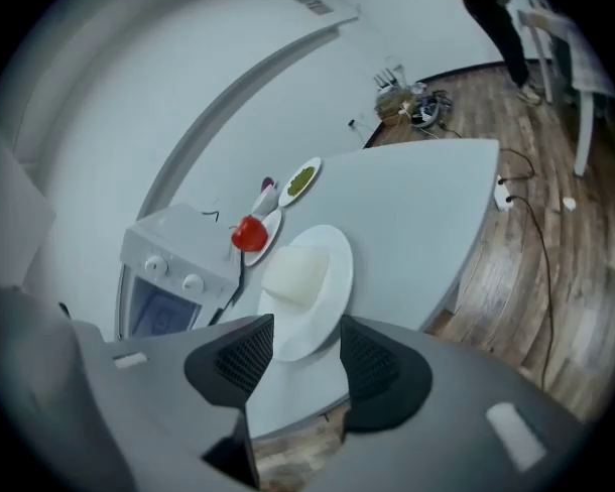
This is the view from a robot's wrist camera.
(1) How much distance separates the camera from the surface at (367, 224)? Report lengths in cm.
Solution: roughly 15.3 centimeters
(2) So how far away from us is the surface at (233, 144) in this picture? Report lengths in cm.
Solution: roughly 105.1 centimeters
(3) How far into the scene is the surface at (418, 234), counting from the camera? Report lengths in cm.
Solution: roughly 10.6 centimeters
